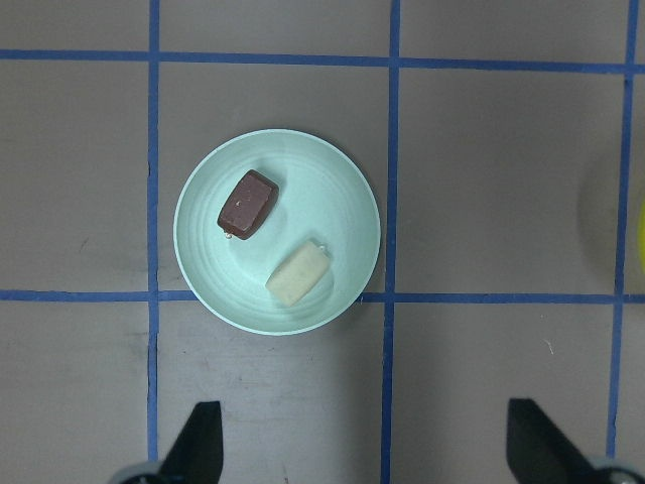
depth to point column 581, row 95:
480 mm.
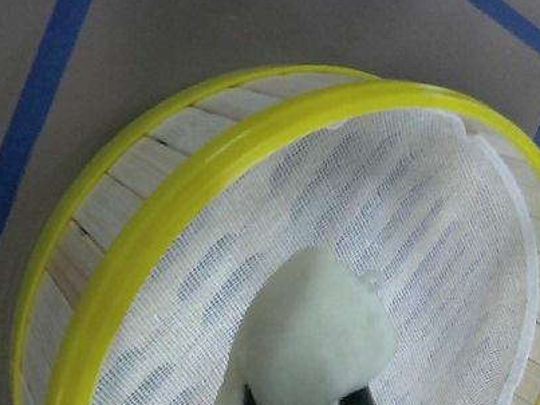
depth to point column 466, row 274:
275 mm.
